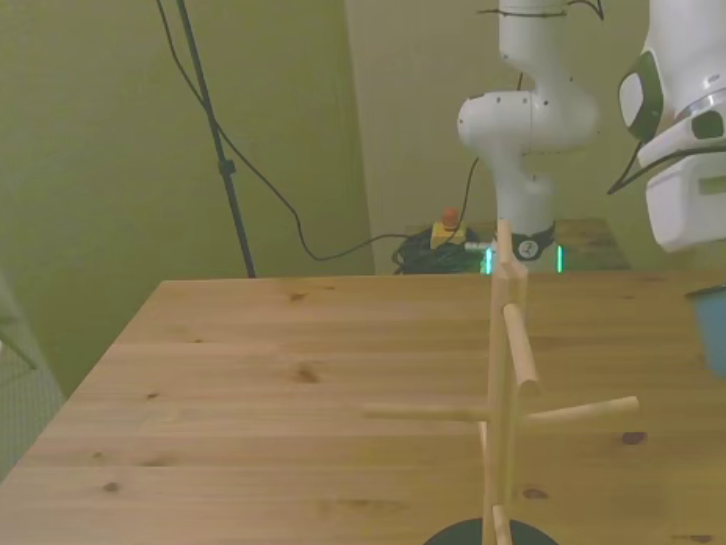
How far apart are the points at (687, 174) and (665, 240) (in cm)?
5.6
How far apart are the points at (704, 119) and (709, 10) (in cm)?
10.3
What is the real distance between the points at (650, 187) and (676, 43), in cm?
13.5
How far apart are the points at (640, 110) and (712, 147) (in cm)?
12.4
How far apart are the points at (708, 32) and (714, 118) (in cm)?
8.2
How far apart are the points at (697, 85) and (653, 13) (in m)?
0.10
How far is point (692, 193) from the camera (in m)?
0.52
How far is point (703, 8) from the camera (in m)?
0.54
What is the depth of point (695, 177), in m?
0.52
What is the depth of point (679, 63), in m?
0.55
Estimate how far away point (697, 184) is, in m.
0.52
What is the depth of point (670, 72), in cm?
56.8
